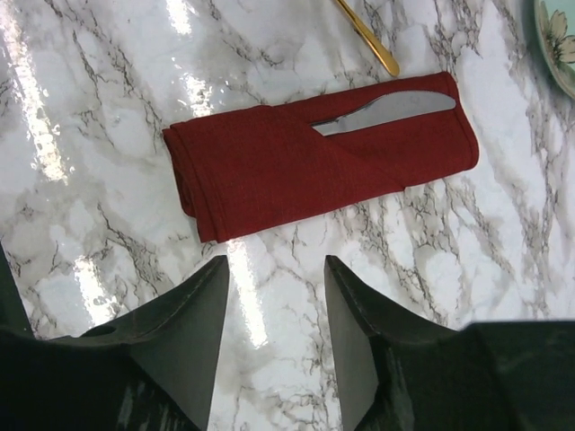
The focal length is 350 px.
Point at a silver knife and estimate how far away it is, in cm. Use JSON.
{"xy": [398, 105], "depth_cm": 29.2}
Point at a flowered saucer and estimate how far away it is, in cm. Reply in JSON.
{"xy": [553, 36], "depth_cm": 36.0}
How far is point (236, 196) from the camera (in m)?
0.241
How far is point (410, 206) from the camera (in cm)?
32.5
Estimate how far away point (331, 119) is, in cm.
27.4
